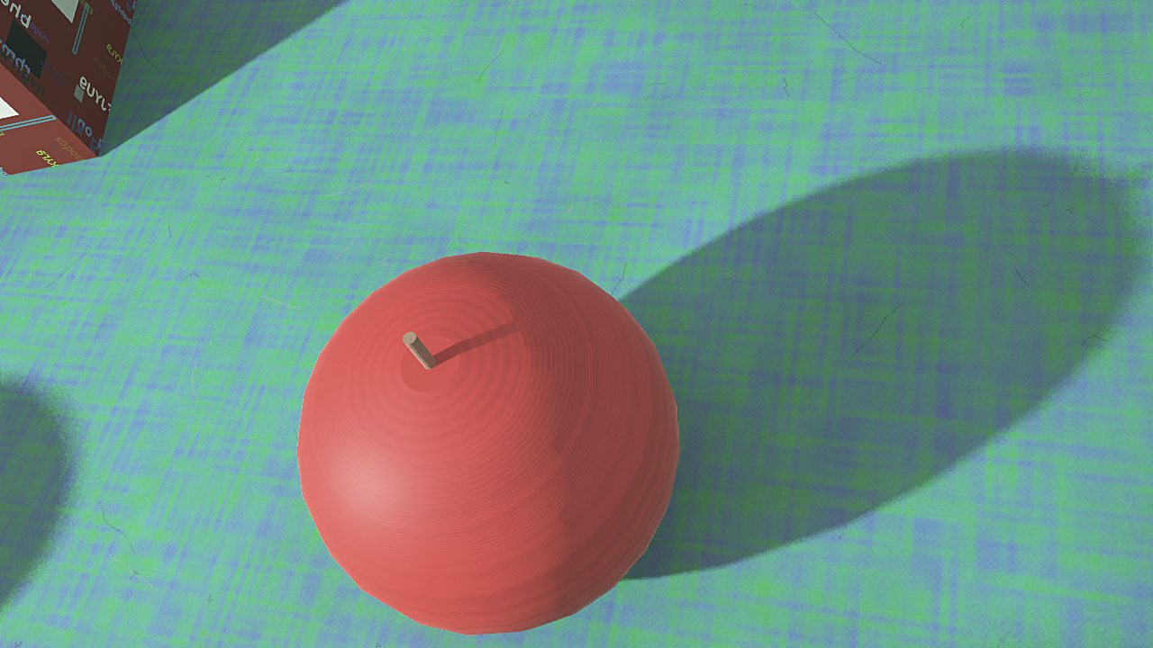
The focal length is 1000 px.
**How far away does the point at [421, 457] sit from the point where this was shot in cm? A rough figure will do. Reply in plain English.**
I'd estimate 18 cm.

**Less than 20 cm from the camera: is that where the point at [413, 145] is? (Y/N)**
N.

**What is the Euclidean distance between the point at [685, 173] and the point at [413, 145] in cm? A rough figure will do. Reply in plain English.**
Just about 9 cm.

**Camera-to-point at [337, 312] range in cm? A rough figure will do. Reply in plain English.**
29 cm.

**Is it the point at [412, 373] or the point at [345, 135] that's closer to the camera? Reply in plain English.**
The point at [412, 373] is closer.

